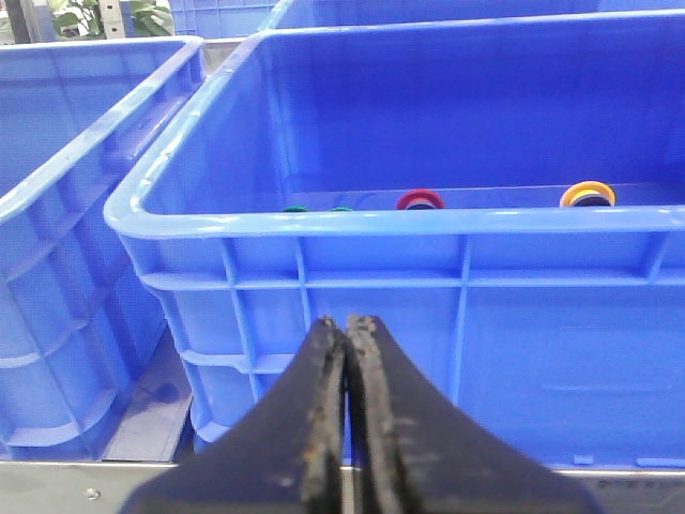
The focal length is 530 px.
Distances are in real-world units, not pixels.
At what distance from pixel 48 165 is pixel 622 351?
27.5 centimetres

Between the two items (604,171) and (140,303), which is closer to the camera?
(140,303)

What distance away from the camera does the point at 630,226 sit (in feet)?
0.62

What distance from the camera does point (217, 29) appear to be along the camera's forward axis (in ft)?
3.62

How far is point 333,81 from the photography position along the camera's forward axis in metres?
0.47

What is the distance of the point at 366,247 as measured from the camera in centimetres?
20.7

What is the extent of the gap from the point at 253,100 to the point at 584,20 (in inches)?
10.84

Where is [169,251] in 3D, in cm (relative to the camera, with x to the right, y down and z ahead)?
(-7.0, 0.6, 21.3)

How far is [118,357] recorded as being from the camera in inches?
12.12

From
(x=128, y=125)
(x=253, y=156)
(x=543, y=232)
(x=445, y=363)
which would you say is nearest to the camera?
(x=543, y=232)

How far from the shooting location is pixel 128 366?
319 mm

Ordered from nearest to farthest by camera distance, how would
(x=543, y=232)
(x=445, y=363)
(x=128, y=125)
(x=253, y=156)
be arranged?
(x=543, y=232), (x=445, y=363), (x=128, y=125), (x=253, y=156)

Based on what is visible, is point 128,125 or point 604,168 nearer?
point 128,125

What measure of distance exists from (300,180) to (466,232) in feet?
1.11

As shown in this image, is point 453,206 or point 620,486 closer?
point 620,486

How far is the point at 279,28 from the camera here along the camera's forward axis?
21.32 inches

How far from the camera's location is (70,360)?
0.885 ft

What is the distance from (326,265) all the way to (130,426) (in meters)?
0.17

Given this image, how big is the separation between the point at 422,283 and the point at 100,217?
18.3 cm

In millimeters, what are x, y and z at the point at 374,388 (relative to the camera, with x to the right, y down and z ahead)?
(5, 23, 80)

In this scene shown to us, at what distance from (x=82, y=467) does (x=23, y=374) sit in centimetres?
6.2

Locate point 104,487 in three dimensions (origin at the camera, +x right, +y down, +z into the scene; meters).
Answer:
(-0.128, 0.135, 0.285)

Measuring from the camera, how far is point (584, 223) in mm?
192
